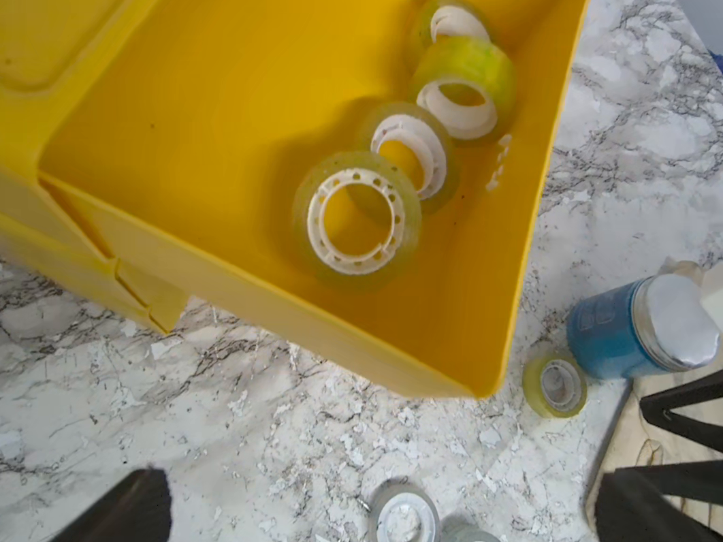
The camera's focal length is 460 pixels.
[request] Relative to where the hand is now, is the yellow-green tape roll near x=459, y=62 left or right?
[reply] right
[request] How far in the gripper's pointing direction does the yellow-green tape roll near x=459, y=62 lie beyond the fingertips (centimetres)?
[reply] about 13.3 cm
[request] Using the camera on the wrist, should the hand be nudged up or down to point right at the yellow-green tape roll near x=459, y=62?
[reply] up
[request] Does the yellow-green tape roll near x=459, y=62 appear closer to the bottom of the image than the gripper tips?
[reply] no
